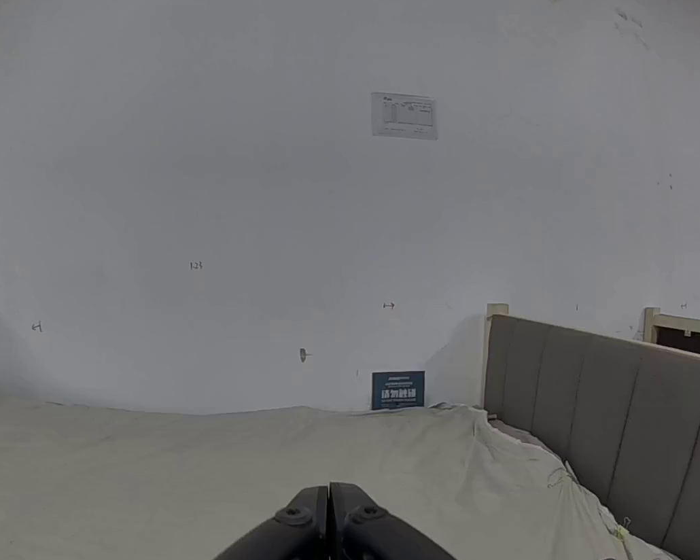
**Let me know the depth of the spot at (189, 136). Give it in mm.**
Close to 1157 mm.

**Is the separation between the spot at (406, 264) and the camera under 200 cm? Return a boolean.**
true

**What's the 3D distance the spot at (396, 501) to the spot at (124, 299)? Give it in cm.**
Around 103.1 cm.

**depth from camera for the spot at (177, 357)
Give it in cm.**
About 114.5 cm from the camera.

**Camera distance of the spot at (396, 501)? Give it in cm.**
62.0 cm, roughly.

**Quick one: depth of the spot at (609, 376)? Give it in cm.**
59.6 cm, roughly.

